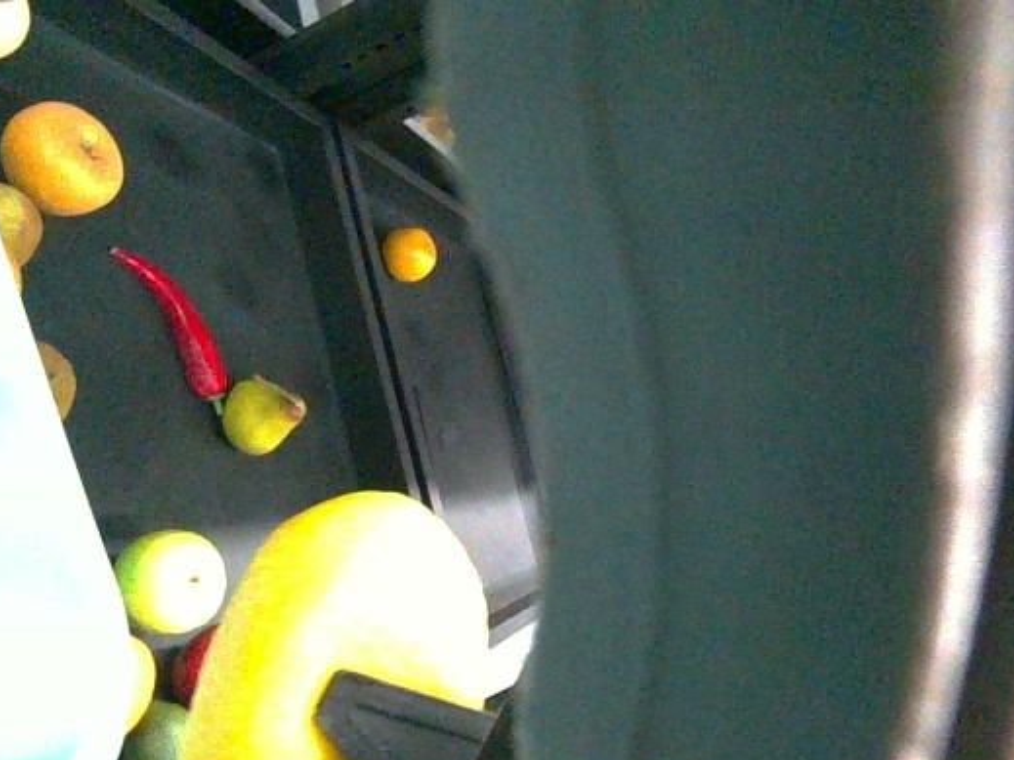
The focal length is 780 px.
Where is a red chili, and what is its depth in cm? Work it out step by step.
Location: (198, 352)
Endpoints: (139, 256), (222, 395)
Size in pixels = √((222 − 139)² + (395 − 256)²) = 162 px
Real size ≈ 13.9 cm
Depth = focal length × real size ÷ size in pixels = 780 × 13.9 ÷ 162 = 66.9 cm
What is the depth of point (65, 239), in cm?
63.0
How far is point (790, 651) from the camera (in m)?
0.058
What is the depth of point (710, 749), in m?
0.062
